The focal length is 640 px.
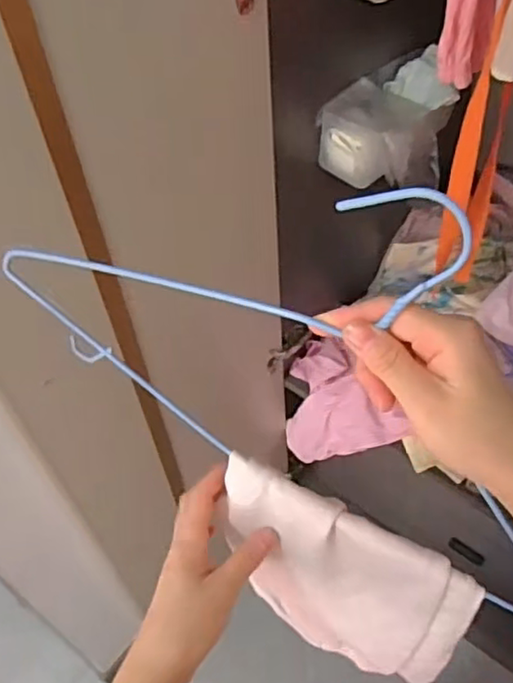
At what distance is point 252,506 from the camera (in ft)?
1.525

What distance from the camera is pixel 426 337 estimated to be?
1.066 feet

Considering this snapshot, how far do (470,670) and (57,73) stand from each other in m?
1.331

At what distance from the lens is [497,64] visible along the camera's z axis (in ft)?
2.052

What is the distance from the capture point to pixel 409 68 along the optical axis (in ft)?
3.104

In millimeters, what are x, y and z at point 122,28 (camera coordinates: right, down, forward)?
(-114, -269, 569)

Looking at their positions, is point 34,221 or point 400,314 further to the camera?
point 34,221

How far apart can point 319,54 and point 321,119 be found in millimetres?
127

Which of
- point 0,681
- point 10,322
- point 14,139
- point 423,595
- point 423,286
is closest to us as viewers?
point 423,286

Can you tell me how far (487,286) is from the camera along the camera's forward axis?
3.484 ft

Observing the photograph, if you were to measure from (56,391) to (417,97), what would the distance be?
63.8cm

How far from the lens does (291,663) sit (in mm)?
1337

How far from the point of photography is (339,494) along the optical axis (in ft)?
5.048

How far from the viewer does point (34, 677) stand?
142.2cm

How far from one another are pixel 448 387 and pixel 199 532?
0.229m

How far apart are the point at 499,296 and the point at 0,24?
2.644 ft

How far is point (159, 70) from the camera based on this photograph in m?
0.619

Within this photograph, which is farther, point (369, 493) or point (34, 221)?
point (369, 493)

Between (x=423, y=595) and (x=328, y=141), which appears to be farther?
(x=328, y=141)

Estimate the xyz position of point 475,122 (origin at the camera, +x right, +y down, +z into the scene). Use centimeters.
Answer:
(24.1, -24.0, 69.5)

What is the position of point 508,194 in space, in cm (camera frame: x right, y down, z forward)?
(49.1, -28.6, 122.6)

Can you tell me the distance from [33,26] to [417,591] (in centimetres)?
51.2

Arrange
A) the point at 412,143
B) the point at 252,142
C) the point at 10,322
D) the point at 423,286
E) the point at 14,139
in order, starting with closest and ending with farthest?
the point at 423,286 → the point at 14,139 → the point at 10,322 → the point at 252,142 → the point at 412,143
